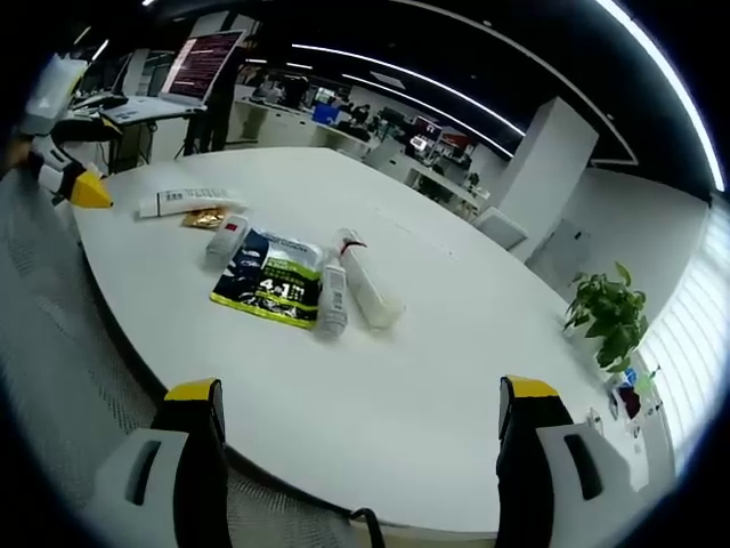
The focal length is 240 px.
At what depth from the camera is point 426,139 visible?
14.193 ft

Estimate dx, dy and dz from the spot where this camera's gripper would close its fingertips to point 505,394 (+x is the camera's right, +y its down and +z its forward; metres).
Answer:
(0.054, -0.001, -0.043)

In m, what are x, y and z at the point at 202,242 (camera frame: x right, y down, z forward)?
(-0.212, -0.043, 0.269)

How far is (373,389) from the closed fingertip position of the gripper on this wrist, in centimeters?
10.7

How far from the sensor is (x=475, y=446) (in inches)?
7.63

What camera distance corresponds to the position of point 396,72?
412.5cm

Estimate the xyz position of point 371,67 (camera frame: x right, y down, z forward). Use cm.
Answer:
(24.1, -502.7, 426.1)

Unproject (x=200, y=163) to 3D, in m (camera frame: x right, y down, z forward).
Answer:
(-0.396, -0.272, 0.449)

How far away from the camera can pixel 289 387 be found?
0.608 feet

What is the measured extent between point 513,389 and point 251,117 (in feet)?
13.457

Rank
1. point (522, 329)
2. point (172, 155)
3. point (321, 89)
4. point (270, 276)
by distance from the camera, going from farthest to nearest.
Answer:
1. point (321, 89)
2. point (172, 155)
3. point (522, 329)
4. point (270, 276)

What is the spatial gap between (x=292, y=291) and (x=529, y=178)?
2890mm

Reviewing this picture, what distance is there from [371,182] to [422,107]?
5.492 meters

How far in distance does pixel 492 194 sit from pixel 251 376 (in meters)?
3.276

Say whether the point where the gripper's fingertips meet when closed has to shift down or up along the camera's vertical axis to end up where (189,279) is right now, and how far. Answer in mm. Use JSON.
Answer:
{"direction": "up", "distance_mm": 50}

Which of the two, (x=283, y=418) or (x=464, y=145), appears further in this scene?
(x=464, y=145)

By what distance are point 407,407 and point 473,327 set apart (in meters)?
0.227

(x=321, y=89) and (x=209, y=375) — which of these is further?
(x=321, y=89)

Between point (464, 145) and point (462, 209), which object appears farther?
point (464, 145)

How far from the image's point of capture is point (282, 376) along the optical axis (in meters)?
0.191

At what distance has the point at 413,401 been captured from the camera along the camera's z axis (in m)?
0.223

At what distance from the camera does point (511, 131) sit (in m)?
3.773

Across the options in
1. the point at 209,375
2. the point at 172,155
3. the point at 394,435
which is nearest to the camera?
the point at 209,375

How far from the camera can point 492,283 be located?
587 mm

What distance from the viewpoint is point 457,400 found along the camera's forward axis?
0.243 meters

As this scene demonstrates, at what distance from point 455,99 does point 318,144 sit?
12.843 ft

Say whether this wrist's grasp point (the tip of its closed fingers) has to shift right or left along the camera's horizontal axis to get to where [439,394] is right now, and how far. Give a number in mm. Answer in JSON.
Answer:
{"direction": "right", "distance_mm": 78}
